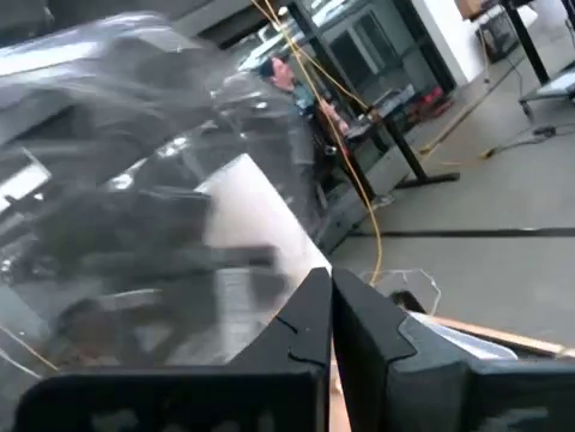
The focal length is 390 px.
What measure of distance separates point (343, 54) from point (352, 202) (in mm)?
1936

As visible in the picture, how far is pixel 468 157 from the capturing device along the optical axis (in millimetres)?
3559

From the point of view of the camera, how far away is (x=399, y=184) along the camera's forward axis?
3946 mm

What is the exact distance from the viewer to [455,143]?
4.06m

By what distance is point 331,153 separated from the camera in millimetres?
2655

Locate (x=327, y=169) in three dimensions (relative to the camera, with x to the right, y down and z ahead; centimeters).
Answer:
(28.0, -31.9, 269.3)

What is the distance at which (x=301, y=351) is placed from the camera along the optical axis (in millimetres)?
62

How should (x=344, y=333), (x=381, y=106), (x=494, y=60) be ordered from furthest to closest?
1. (x=494, y=60)
2. (x=381, y=106)
3. (x=344, y=333)

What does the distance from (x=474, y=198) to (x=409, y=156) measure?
2.749 feet

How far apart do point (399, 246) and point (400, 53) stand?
3044mm

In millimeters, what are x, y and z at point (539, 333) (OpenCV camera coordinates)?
(1086, 503, 1637)

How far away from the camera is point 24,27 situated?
119.79 inches

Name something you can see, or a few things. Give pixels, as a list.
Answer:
- carried bin (109, 216)

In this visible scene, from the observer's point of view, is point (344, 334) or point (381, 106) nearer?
point (344, 334)

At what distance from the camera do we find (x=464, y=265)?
7.620 ft

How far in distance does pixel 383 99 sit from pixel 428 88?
2.50 m

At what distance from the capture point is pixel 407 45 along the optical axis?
4952 millimetres

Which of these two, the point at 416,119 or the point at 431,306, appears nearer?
the point at 431,306
